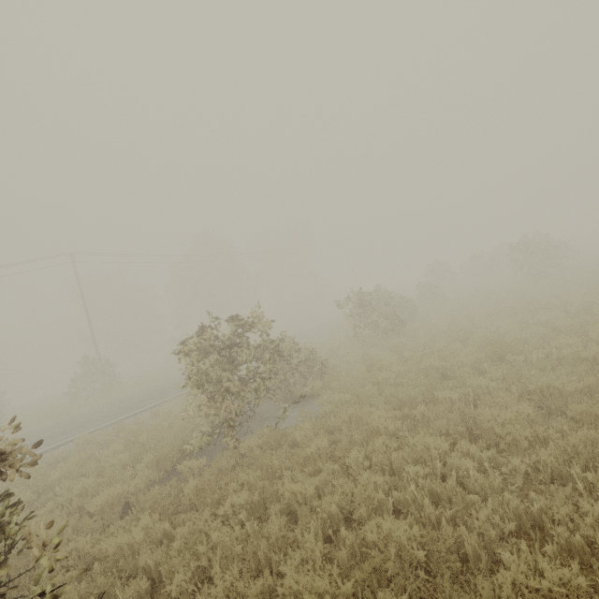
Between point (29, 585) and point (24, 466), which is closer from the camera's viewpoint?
point (24, 466)

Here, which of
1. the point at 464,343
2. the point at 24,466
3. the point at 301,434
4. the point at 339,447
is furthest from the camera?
the point at 464,343

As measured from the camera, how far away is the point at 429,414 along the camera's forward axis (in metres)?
6.34

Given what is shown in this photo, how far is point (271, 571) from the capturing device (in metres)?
4.10

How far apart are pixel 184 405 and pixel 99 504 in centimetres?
686

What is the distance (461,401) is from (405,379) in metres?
2.08

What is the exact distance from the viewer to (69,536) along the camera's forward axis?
222 inches

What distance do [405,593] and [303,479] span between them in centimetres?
222

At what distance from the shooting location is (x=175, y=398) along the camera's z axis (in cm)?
1581

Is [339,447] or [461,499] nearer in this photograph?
[461,499]

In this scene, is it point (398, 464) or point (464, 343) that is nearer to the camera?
point (398, 464)

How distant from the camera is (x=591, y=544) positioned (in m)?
3.33

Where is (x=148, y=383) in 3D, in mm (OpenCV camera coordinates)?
(-12010, 6656, 23797)

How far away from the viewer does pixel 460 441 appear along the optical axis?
5230 mm

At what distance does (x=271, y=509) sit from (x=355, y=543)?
175 centimetres

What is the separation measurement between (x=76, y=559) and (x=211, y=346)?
15.9ft

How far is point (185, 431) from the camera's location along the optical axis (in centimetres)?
941

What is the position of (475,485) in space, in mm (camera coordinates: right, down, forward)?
(2547, 2682, 4324)

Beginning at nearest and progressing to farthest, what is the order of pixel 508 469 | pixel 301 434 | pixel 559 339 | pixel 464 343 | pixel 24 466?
pixel 24 466 < pixel 508 469 < pixel 301 434 < pixel 559 339 < pixel 464 343
